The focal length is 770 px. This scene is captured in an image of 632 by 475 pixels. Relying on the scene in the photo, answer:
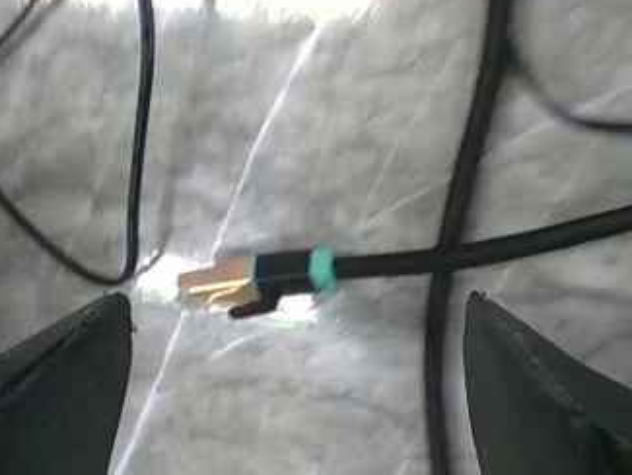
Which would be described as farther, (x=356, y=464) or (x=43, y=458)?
(x=356, y=464)

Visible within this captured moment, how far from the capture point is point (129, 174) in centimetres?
22.1

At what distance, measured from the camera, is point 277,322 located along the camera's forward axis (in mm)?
217

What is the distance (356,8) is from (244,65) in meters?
0.03

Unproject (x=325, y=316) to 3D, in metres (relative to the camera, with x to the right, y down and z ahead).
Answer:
(0.003, 0.022, 0.213)

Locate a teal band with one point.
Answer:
[321,269]

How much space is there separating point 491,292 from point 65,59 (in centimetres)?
13.7

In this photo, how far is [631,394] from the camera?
0.10m

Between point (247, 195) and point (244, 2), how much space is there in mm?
52

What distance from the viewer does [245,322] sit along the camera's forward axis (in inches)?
8.66

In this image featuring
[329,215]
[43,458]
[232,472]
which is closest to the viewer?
[43,458]

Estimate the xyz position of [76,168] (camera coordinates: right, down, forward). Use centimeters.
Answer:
(-7.0, -2.0, 22.5)

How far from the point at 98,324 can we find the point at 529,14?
0.415 ft

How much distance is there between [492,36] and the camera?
182 mm

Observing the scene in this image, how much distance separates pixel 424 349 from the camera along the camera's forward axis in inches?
7.98

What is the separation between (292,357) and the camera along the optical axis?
0.22m

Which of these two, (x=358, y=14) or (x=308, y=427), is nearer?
(x=358, y=14)

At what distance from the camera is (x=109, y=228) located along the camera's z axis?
0.23 meters
